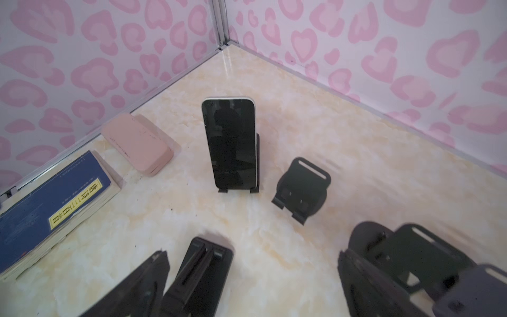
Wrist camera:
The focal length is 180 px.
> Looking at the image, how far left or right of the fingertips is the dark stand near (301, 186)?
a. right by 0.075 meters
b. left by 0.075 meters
a
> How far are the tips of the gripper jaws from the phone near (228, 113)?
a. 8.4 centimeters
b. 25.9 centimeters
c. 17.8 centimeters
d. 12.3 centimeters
c
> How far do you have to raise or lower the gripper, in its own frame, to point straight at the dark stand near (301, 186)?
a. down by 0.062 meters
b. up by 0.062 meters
a
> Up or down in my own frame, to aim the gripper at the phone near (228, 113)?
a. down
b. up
b
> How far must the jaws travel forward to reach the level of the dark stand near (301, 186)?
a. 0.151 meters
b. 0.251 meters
a
